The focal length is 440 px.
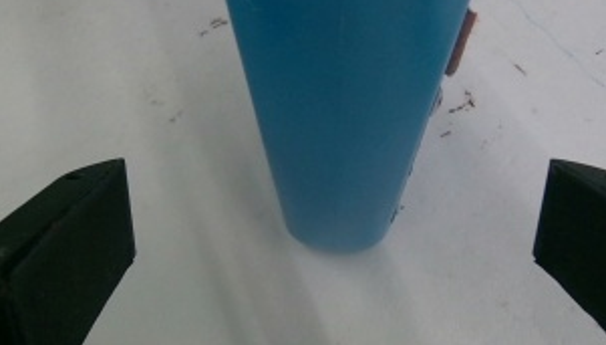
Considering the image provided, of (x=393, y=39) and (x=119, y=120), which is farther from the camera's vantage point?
(x=119, y=120)

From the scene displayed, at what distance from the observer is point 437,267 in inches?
6.67

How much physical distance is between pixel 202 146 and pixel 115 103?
51 millimetres

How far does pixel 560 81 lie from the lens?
200 millimetres

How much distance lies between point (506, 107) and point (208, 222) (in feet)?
0.459

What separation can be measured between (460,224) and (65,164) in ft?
0.568

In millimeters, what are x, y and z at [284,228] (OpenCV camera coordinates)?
(-7, 23, 179)

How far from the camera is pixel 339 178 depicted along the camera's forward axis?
11.3 cm

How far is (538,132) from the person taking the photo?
191 mm

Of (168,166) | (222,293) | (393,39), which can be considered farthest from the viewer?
(168,166)

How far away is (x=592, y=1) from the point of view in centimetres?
21.9

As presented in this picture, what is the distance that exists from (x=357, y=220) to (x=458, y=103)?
9.3cm

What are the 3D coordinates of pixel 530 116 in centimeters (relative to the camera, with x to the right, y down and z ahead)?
(10.0, -2.5, 19.4)

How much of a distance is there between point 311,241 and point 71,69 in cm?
15.4

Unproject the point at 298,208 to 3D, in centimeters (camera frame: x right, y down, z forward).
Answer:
(-0.1, 1.1, 13.7)

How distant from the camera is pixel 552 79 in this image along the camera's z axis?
0.659 ft

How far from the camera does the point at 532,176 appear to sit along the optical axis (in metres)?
0.183

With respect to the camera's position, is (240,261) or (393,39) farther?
(240,261)

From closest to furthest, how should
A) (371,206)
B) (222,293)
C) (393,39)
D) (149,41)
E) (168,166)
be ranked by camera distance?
1. (393,39)
2. (371,206)
3. (222,293)
4. (168,166)
5. (149,41)

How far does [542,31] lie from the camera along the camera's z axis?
0.212 m

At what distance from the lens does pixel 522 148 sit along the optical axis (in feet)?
0.616

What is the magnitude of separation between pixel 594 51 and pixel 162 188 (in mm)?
210

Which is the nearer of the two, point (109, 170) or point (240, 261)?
point (109, 170)
